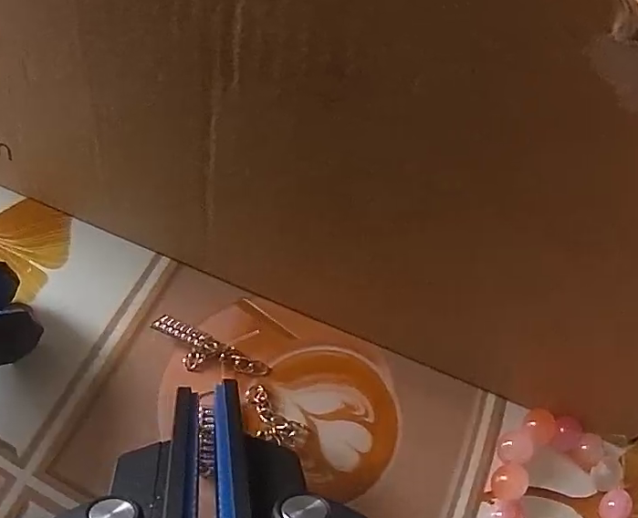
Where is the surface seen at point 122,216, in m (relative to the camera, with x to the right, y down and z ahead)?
(-0.053, -0.012, 0.145)

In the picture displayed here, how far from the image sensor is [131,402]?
0.129 metres

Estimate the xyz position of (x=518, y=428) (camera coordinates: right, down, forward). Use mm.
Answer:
(56, 45, 142)

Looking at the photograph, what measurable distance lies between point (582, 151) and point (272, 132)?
56 mm

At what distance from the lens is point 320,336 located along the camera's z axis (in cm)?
15.0

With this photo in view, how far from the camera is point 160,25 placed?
90mm

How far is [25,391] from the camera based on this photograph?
123mm

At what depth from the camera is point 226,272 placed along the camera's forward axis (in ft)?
0.484

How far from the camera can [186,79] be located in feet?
0.325

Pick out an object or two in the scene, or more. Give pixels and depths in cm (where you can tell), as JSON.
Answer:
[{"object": "box", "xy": [345, 121], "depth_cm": 9.6}, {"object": "pink bead bracelet", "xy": [564, 504]}]

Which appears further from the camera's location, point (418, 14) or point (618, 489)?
point (618, 489)

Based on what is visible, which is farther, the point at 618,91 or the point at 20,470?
the point at 20,470

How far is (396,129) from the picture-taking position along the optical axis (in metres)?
0.093

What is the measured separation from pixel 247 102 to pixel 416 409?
8.9cm

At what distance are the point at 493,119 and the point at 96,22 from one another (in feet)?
0.239

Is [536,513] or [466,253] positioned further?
[536,513]

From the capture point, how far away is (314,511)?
81 mm

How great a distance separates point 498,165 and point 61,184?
0.373 feet
